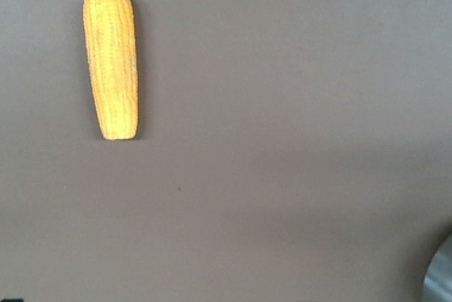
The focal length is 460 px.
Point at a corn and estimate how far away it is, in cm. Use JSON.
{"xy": [109, 16], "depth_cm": 46.1}
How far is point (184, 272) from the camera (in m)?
0.562
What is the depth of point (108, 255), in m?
0.557
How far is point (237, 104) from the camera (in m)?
0.525
